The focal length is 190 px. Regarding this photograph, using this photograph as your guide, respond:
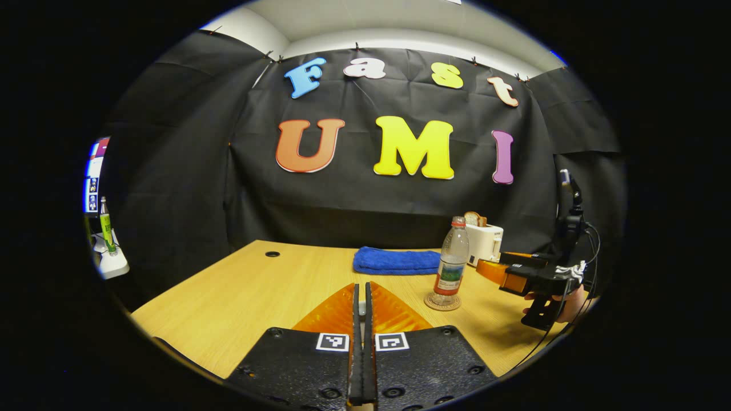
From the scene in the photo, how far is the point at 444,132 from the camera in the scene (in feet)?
2.18

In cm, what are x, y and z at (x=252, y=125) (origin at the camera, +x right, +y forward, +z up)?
(-53.9, 68.0, 46.1)

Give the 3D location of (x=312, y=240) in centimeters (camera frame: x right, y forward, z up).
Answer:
(-20.1, 69.3, -14.1)

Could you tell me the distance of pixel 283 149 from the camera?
694 mm

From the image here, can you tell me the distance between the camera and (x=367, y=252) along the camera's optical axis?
0.57 meters

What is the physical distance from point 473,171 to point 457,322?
668mm

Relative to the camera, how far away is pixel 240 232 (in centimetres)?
69.8

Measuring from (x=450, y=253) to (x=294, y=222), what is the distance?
0.58 m

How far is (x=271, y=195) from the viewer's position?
67.9cm

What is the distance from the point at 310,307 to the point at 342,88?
0.96 meters

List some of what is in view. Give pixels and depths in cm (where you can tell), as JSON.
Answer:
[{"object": "folded blue towel", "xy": [396, 261], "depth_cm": 51.7}, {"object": "green bottle", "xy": [105, 229]}, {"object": "white toaster", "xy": [484, 241], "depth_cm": 49.1}, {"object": "round coaster", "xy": [443, 302], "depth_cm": 30.6}, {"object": "clear water bottle", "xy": [453, 257]}]

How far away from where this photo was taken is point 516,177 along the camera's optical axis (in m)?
0.64

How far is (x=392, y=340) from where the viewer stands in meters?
0.06

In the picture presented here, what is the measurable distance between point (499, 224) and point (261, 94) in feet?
4.65

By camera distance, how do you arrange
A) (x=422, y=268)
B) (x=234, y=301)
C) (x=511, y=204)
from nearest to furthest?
(x=234, y=301)
(x=422, y=268)
(x=511, y=204)

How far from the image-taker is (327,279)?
0.42 meters

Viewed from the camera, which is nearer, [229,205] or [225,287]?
[225,287]

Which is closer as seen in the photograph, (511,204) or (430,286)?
(430,286)
